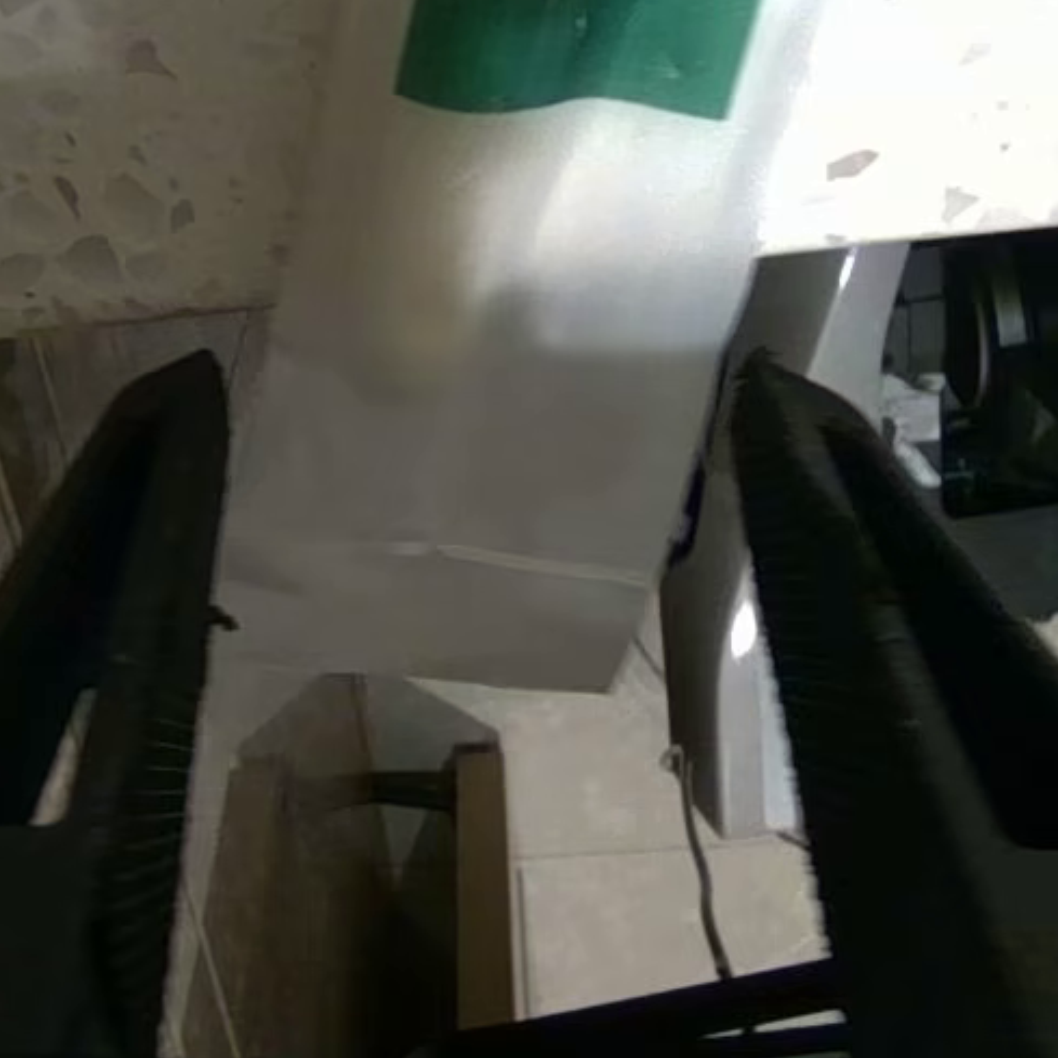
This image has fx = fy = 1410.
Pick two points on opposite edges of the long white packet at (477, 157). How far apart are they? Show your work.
Physical size ~ 3.5 cm
Edge pixels: (322, 123), (755, 218)
Size in the image = sqrt((755 - 322)**2 + (218 - 123)**2) = 443 px
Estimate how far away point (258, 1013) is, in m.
0.750
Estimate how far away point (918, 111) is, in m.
0.111
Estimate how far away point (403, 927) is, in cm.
132.4
